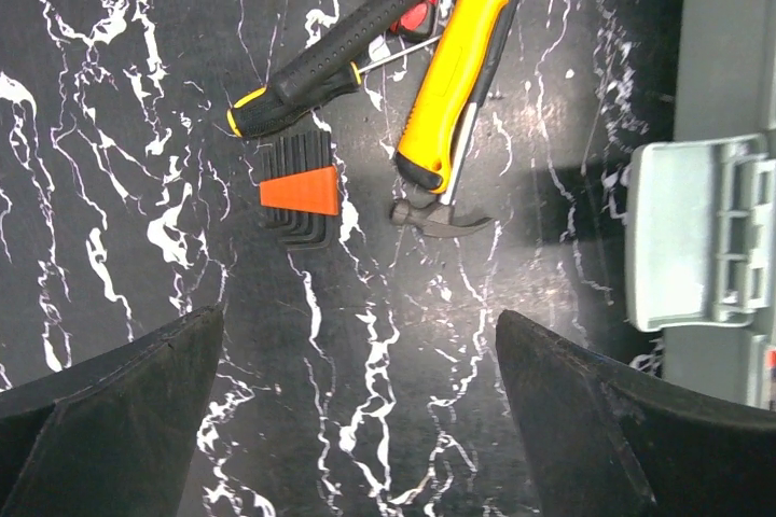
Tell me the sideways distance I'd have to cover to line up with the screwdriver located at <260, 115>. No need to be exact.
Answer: Left 6 cm.
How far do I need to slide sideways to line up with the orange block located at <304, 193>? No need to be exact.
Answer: Left 4 cm.
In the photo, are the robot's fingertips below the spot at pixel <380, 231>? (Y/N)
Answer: Y.
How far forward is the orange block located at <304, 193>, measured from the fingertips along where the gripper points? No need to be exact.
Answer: 15 cm.
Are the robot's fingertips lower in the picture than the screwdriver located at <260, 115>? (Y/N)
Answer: Y.
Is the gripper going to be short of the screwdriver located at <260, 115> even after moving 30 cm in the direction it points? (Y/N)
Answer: N.
